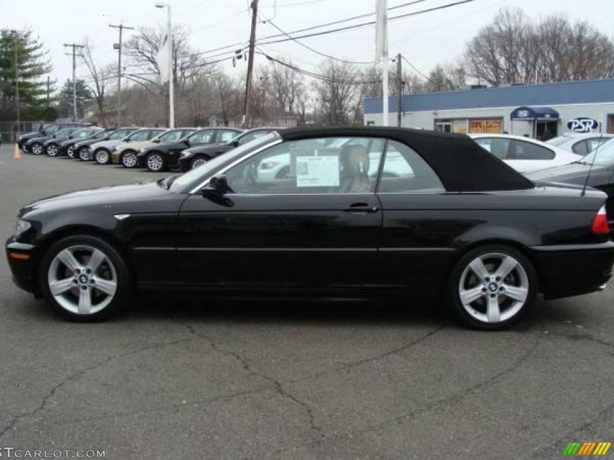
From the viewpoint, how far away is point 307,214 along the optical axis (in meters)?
4.74

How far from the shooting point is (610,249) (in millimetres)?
4940

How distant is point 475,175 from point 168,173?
59.6 feet

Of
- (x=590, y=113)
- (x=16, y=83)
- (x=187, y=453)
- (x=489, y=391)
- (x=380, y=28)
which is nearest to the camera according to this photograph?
(x=187, y=453)

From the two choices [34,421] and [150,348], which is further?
[150,348]

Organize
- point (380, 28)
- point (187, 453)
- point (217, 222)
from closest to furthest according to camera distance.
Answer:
1. point (187, 453)
2. point (217, 222)
3. point (380, 28)

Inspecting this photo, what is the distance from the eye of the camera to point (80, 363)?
4141mm

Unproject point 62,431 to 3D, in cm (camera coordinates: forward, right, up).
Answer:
(324, -124, -102)

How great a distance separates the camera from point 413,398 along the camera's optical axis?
145 inches

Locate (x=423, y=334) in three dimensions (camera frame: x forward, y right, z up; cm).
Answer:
(481, 87, -79)

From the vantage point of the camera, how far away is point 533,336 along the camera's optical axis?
484 cm

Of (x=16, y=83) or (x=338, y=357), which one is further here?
(x=16, y=83)

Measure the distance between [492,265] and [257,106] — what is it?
68960 mm

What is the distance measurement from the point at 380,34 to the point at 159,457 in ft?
63.5

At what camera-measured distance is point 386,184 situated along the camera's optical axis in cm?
487

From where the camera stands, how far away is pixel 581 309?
5568 mm

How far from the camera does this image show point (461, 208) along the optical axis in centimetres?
480

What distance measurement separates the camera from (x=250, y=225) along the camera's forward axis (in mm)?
4743

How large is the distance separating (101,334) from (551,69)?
246ft

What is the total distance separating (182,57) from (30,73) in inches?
645

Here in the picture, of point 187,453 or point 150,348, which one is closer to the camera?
point 187,453

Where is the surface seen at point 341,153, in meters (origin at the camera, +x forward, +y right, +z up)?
(4.91, 0.26, 0.58)

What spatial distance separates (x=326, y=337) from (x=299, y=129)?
162cm
